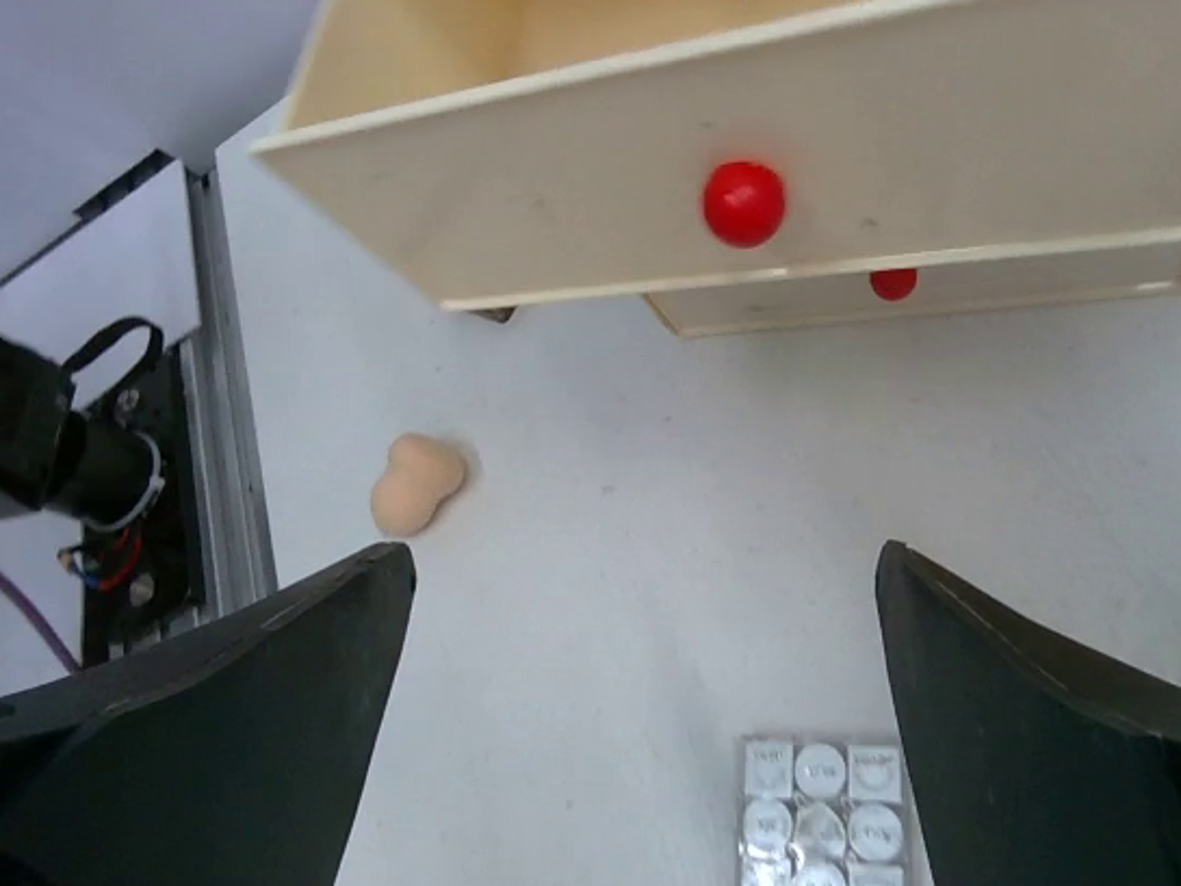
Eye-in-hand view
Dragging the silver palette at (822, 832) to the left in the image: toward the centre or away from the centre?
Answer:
toward the centre
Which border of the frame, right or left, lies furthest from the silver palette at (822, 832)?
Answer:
left
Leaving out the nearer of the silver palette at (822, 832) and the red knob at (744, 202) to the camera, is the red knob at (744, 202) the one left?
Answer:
no
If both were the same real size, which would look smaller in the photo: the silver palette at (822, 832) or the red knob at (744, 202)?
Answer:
the silver palette
